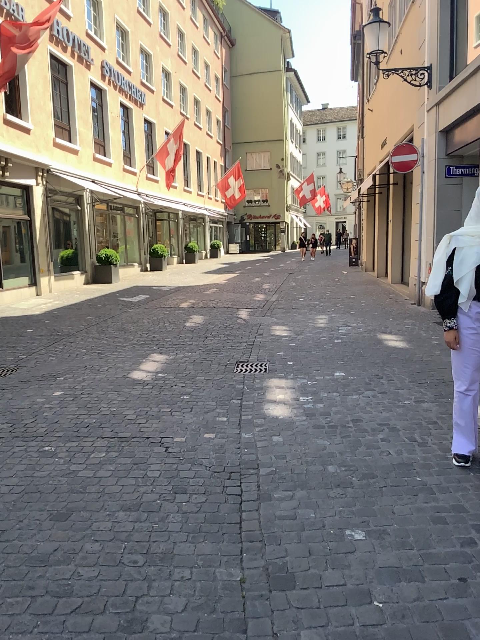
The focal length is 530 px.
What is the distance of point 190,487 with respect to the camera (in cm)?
303

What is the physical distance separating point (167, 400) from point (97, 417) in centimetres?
70

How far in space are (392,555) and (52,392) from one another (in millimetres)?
3534

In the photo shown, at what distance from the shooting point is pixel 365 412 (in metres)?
4.22

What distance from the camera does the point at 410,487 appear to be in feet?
9.61

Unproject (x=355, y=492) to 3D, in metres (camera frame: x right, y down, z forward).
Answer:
(0.62, 0.95, 2.91)

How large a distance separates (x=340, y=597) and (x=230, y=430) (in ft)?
6.45

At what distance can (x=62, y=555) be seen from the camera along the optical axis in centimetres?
237

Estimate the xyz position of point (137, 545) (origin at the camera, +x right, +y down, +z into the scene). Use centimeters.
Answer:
(-48, 104, 245)

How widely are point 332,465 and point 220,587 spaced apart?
4.28ft

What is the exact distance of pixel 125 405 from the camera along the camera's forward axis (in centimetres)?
455

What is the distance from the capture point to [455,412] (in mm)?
2998

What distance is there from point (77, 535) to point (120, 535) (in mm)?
200

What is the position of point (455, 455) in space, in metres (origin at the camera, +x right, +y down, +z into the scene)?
(1.20, 0.77, 2.99)

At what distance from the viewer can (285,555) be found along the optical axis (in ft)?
7.79

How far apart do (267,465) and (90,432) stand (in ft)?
4.55

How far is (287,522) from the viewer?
8.68ft

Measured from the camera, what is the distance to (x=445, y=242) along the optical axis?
3.06m
